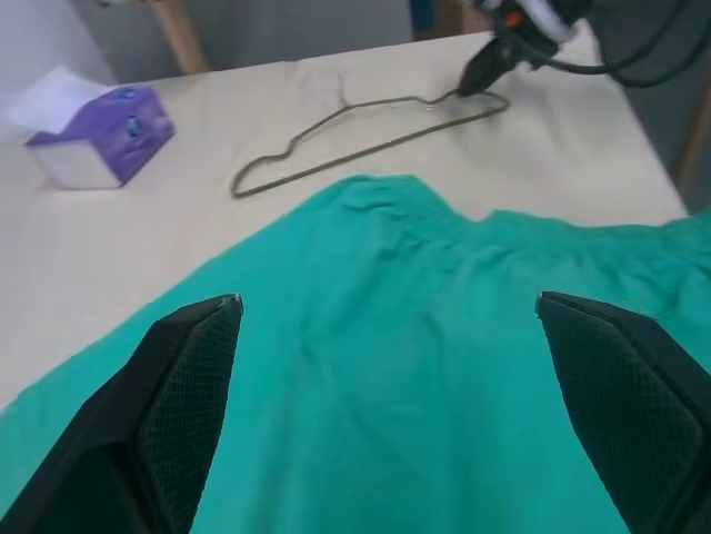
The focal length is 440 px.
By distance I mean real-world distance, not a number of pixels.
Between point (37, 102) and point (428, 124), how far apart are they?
1.338 ft

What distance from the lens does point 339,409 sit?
220 mm

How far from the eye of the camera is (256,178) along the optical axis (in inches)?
16.74

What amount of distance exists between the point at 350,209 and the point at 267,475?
181mm

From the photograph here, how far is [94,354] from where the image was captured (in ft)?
0.90

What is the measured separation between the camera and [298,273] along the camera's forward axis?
0.949 ft

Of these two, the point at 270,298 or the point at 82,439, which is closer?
the point at 82,439

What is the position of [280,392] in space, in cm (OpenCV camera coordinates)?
(-4.1, 6.7, 23.9)

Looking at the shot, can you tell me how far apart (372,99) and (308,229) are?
0.24m

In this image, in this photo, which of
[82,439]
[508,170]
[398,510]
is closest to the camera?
[82,439]

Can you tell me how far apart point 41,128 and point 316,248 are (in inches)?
13.62

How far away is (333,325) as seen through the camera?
258 millimetres

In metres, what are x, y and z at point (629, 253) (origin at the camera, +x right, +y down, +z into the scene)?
(0.162, -0.010, 0.257)

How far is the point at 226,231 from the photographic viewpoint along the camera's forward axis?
14.74 inches

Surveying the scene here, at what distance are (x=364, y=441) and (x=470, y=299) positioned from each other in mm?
96

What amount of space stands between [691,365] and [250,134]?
0.49 metres

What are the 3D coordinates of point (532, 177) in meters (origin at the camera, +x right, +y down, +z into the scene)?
(0.142, -0.074, 0.350)

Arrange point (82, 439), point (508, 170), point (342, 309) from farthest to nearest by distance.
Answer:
point (508, 170) > point (342, 309) > point (82, 439)

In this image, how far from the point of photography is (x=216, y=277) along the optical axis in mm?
298

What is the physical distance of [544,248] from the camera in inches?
10.54

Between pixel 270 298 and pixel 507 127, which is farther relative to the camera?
pixel 507 127

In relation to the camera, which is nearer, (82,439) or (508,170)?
(82,439)

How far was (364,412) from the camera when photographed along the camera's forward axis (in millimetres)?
218
